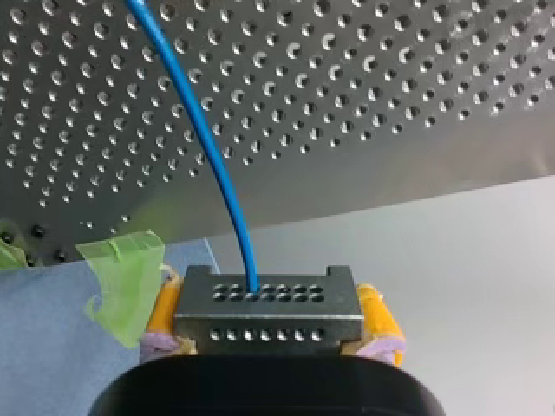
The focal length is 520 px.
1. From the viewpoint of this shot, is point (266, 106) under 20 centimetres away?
nope
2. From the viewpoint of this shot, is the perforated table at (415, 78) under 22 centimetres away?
nope
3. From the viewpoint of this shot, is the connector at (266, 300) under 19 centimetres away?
yep
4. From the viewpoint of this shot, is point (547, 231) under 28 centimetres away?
nope
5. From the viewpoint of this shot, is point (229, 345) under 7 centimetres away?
nope
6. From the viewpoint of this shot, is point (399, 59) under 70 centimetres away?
yep
